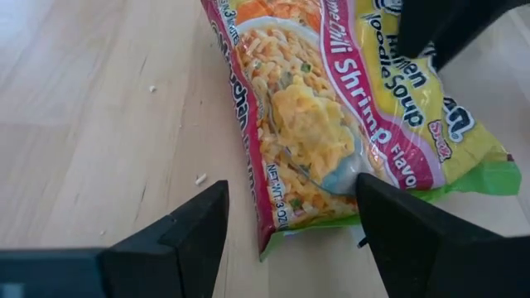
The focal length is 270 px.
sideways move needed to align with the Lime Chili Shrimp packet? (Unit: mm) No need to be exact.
right by 20

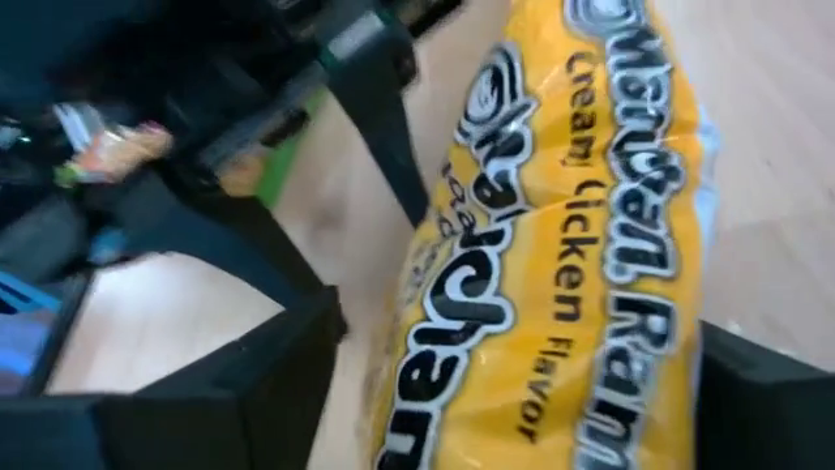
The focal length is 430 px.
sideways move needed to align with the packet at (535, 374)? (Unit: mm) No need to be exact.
right by 10

